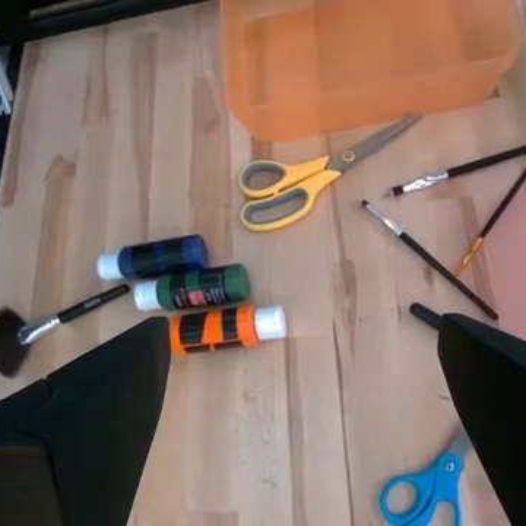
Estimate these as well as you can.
### Holding the camera still, in which sideways direction must the blue scissors be moved to be centred in the image? Format: JSON
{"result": "left"}

### The cylindrical orange bottle is fixed in place; which horizontal direction should the blue scissors be shifted to reach it? Format: JSON
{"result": "left"}

### To get the cylindrical orange bottle to the blue scissors, which way does it have to go in the frame: down or up? Format: JSON
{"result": "down"}

### Picture the gripper moving 20 inches forward the way it points: would its fingertips end up past the cylindrical orange bottle? Format: JSON
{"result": true}

### If we drive the gripper forward 10 inches, do the fingertips go past the point where they'd be even with the blue scissors? Format: JSON
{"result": true}

